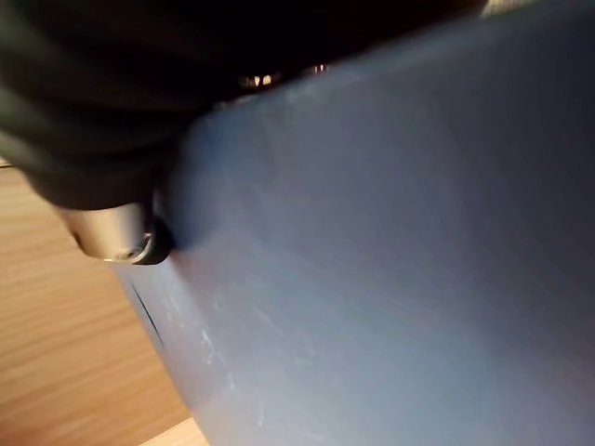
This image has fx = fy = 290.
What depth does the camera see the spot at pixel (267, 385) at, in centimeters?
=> 8.8 cm.
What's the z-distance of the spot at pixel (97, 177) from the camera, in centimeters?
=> 6.7 cm.
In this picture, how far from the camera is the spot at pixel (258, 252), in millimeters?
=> 66 mm.
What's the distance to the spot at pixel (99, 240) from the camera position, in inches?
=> 3.2 in.
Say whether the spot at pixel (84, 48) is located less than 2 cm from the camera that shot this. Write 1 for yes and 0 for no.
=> 0
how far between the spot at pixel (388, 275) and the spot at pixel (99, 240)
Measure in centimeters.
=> 7.7 cm.
